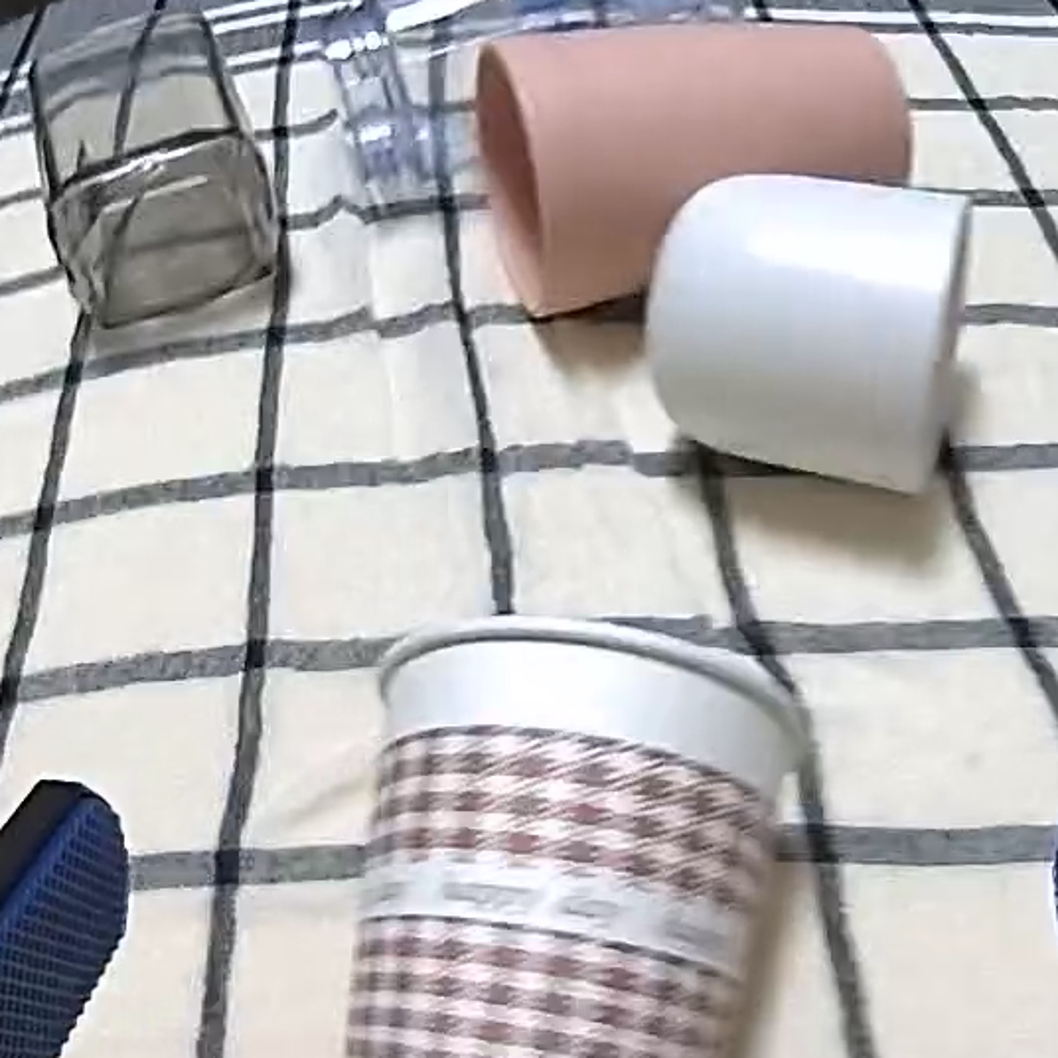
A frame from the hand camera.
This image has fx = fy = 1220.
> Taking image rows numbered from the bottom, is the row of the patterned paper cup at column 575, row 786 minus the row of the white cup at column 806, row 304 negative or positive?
Negative.
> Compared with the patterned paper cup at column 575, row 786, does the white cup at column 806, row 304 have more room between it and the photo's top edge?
No.
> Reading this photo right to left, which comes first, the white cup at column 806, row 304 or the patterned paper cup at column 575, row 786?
The white cup.
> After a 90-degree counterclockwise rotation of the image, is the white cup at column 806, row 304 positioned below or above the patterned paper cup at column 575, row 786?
Above.
